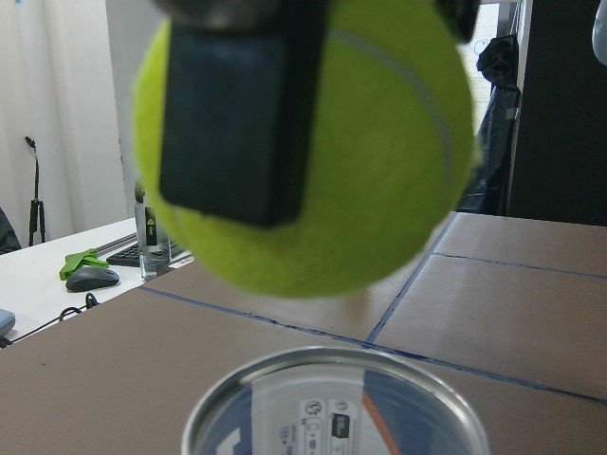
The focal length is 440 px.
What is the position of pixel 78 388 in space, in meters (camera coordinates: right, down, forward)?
(-0.243, 0.170, 0.473)

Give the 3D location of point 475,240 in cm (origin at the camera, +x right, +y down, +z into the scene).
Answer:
(39.0, 2.3, 100.4)

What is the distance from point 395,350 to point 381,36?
0.505 m

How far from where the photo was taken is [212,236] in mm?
108

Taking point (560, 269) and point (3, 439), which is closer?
point (3, 439)

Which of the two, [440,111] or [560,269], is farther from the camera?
[560,269]

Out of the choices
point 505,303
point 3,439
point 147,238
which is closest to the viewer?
point 3,439

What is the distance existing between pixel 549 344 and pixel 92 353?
572mm

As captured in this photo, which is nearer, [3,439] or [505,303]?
[3,439]

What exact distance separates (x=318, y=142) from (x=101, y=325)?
0.609 metres

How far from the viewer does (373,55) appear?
9.1cm

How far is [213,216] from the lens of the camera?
10.1cm

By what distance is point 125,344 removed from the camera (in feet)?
1.840

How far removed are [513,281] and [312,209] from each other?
0.766 metres

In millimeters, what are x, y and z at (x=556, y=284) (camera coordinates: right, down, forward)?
(429, 93, 750)

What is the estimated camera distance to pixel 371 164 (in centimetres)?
9.7

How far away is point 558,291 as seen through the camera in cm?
72.3

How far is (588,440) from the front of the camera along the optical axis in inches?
15.58

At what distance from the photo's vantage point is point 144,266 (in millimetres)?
1018

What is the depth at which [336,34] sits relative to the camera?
3.46 inches

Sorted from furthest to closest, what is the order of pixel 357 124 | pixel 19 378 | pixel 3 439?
pixel 19 378
pixel 3 439
pixel 357 124

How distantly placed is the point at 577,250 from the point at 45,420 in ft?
3.199

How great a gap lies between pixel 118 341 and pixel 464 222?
90.9cm
